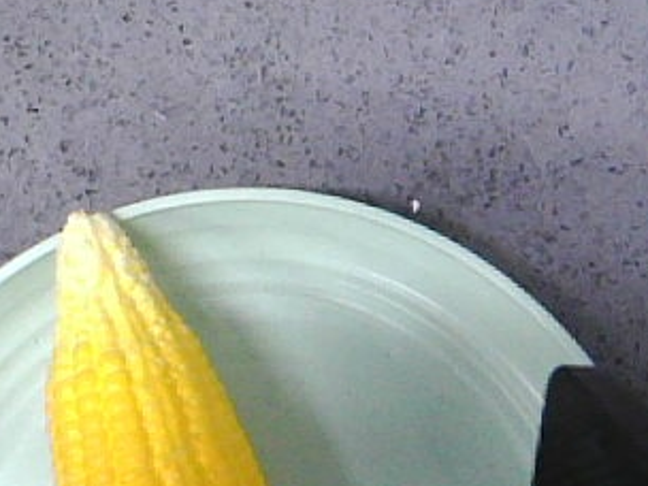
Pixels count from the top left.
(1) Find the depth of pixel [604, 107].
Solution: About 29.4 cm
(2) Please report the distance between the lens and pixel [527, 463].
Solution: About 25.6 cm
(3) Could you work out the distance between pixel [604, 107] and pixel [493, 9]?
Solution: About 4.1 cm
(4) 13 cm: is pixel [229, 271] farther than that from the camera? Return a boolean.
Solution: True
